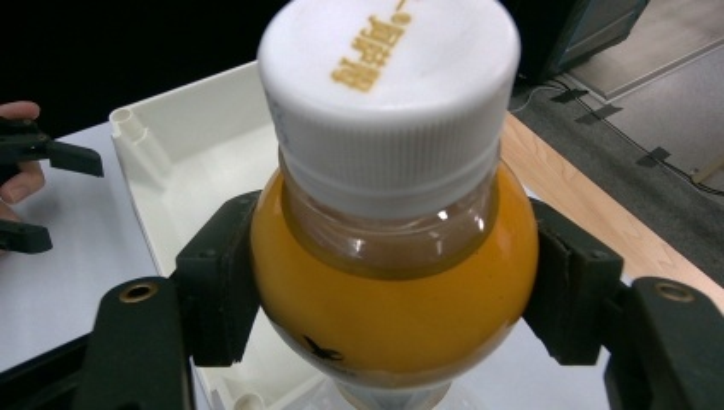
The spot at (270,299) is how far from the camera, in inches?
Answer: 3.1 in
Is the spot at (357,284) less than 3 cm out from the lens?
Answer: nope
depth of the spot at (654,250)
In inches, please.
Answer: 14.6 in
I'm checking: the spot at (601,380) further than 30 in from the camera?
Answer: nope
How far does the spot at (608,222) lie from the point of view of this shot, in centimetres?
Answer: 38.8 cm
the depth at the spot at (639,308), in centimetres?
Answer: 6.2 cm
